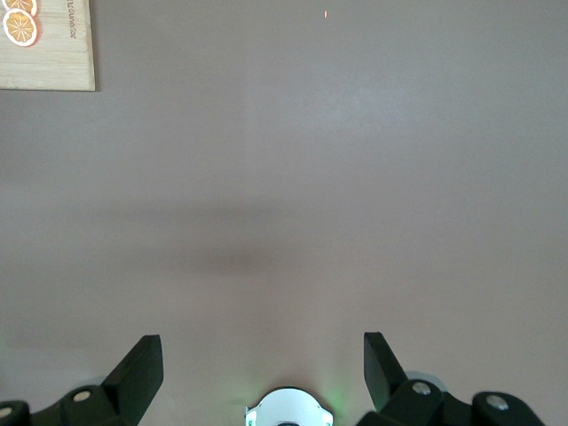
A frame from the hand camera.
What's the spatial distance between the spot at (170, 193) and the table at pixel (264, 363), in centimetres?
Approximately 40.5 centimetres
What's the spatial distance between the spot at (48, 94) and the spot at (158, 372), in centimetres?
Approximately 68.2 centimetres
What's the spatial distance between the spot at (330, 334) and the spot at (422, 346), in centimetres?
Approximately 19.3 centimetres
